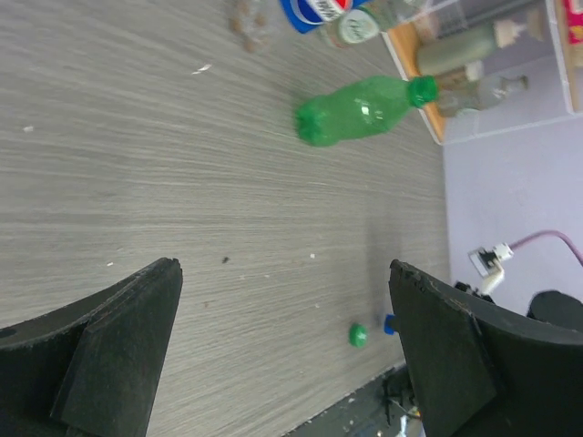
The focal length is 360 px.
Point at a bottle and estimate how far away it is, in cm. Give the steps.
Location: (365, 108)
Edges: (298, 131), (436, 85)
Size in pixels = √((436 - 298)² + (131 - 85)²) = 145 px
Actual size ≈ 15.7 cm
Depth = focal length · actual size / size in pixels = 360 · 15.7 / 145 = 39.0 cm
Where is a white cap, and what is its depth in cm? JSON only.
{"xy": [506, 31], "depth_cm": 61.8}
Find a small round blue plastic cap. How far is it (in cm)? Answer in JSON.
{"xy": [389, 330], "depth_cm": 54.3}
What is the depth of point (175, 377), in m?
0.293
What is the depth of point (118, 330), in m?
0.094
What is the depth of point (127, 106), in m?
0.278
